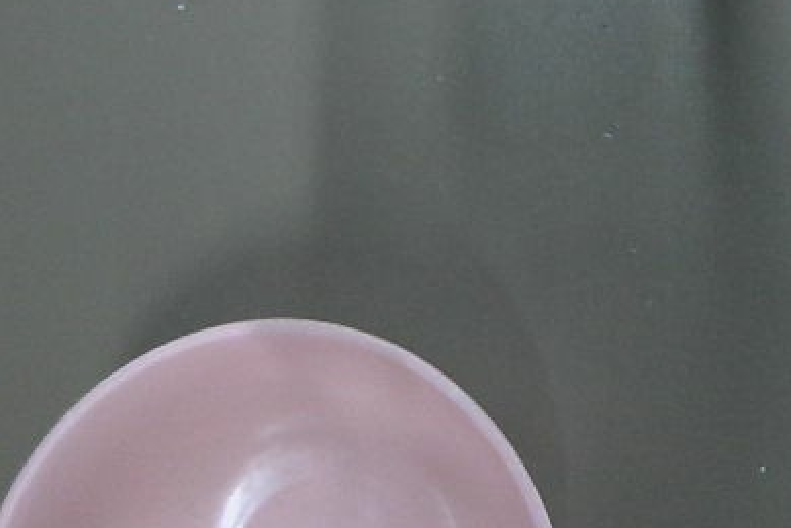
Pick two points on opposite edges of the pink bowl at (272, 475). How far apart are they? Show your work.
Physical span ≈ 12.2 cm
Edge pixels: (19, 474), (528, 474)
Apparent span = 528 - 19 = 509 px
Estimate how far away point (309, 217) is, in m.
0.29
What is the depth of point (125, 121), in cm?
29.8
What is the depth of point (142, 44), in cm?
30.4
